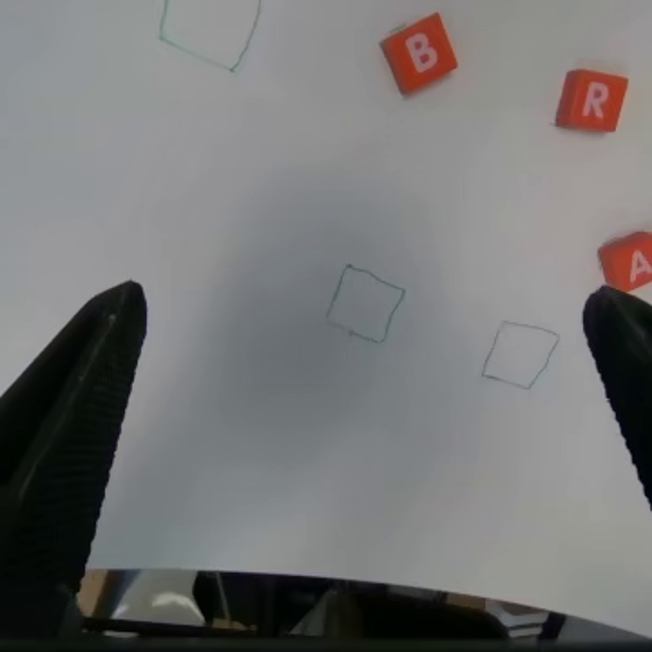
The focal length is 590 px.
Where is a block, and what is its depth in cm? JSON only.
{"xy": [417, 47], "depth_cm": 30.0}
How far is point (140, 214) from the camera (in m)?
0.320
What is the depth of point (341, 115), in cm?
32.0
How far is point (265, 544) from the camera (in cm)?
39.3
